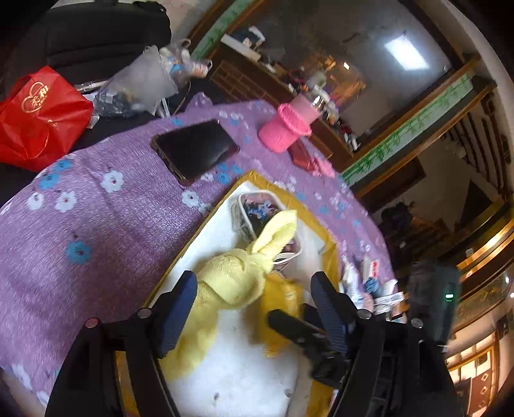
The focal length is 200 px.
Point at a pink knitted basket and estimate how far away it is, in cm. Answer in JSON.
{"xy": [286, 128], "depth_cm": 39.0}
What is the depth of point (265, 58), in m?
1.019
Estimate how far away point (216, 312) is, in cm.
14.7
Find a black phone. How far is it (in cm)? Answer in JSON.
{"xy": [196, 151], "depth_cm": 24.2}
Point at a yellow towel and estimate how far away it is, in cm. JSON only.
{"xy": [231, 279], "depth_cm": 14.0}
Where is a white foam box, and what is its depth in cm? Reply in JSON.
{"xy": [244, 369], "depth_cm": 14.4}
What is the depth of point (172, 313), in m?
0.076
